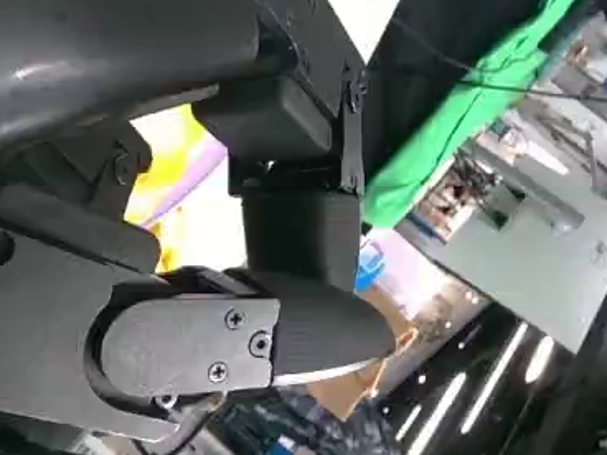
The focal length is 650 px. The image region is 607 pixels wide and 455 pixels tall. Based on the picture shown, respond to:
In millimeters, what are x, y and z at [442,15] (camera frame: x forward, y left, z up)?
(875, -183, 281)

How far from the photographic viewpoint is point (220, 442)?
526.3 cm

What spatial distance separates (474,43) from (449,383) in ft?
16.376

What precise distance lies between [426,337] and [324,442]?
428.1cm

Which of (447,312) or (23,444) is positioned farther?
(447,312)

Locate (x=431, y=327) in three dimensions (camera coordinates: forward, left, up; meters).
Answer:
(6.113, -1.183, -0.935)

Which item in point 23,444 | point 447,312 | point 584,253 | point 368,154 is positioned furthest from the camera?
point 447,312

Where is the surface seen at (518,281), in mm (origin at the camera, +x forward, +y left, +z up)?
(1427, -463, -117)

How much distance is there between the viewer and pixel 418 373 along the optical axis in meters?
6.093

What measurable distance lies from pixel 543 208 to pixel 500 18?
817 millimetres

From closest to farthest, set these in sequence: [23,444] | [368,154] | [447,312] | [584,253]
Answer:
[23,444] < [368,154] < [584,253] < [447,312]

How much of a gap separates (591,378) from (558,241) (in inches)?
119.71

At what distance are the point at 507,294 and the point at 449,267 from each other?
0.133 meters

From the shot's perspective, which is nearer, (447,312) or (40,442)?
(40,442)

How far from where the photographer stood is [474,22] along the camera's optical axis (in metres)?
0.860

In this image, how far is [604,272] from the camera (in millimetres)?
1457

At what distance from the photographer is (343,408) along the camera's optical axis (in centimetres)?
155.8

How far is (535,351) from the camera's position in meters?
4.836

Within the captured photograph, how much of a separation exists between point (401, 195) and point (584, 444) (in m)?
3.331

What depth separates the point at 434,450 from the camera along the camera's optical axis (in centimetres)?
515.9

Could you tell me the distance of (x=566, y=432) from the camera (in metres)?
3.930

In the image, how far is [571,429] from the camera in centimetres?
392.3
